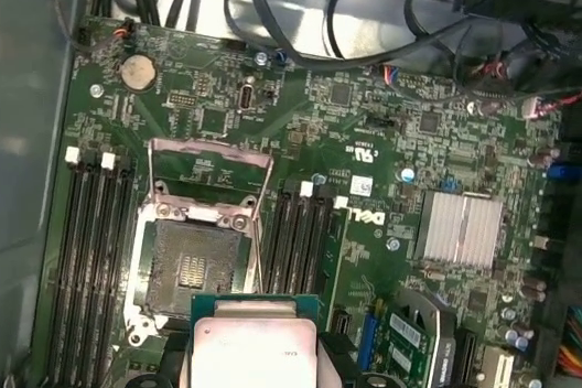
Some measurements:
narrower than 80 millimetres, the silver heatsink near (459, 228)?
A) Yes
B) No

A) Yes

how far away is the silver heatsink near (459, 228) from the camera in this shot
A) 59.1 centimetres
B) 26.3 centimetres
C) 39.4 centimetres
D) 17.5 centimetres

B) 26.3 centimetres

